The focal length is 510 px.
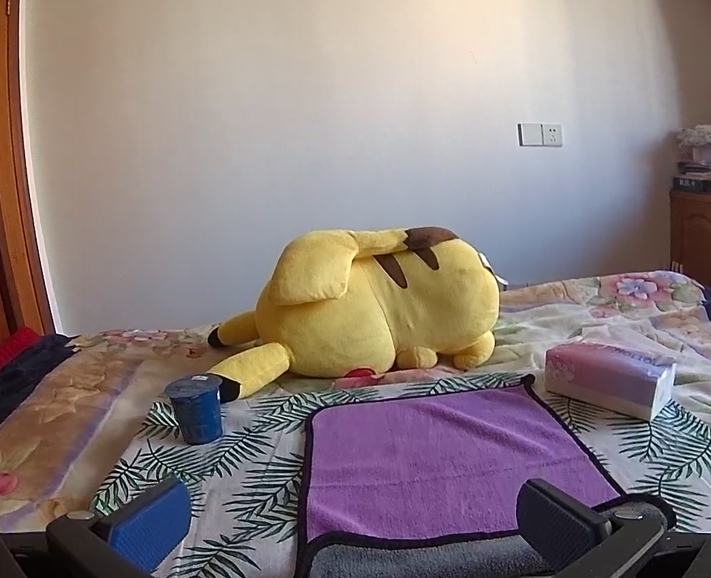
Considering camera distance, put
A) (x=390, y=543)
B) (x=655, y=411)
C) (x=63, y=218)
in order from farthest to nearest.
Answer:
(x=63, y=218) → (x=655, y=411) → (x=390, y=543)

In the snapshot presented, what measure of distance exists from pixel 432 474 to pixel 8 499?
0.446 m

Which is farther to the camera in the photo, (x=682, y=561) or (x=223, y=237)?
(x=223, y=237)

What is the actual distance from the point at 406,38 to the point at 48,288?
1555 mm

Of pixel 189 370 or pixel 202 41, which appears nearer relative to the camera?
pixel 189 370

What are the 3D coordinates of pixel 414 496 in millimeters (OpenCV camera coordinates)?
(50, 173, 399)

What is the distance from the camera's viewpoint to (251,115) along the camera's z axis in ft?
5.311

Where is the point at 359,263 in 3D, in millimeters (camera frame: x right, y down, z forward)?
(6, -38, 757)

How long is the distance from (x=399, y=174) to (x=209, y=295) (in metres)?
0.772

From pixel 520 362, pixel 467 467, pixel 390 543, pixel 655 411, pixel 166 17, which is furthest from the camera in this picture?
pixel 166 17

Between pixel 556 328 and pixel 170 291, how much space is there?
1340 millimetres

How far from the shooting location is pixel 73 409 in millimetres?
611

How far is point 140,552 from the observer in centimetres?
9.7

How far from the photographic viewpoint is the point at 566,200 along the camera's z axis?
5.584 ft

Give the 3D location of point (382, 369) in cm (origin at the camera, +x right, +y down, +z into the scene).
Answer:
(3.9, 11.6, 73.3)

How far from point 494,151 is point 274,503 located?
1.526 metres

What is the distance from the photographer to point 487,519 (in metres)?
0.358

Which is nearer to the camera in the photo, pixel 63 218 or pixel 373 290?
pixel 373 290

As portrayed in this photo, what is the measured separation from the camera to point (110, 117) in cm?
158.8

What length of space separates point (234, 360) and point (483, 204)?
4.142ft

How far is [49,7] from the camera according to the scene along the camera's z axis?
1.470 meters

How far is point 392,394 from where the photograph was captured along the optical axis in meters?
0.620

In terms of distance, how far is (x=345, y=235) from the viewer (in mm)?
758
